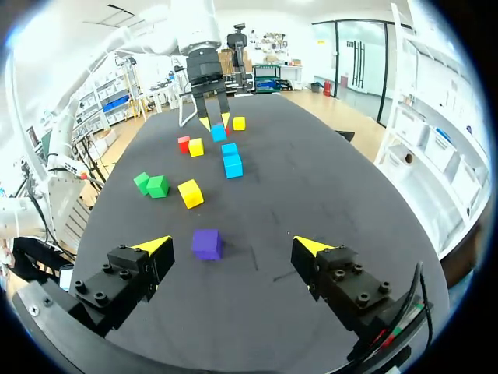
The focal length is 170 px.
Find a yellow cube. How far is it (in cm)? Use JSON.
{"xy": [189, 190], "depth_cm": 24.8}
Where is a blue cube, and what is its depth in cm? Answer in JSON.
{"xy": [232, 163], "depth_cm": 29.3}
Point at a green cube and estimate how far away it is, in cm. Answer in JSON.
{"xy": [158, 186], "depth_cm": 26.4}
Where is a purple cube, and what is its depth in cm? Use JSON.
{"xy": [206, 241], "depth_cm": 18.1}
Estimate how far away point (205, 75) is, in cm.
25.1
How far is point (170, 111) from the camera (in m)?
0.712
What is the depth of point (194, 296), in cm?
15.6
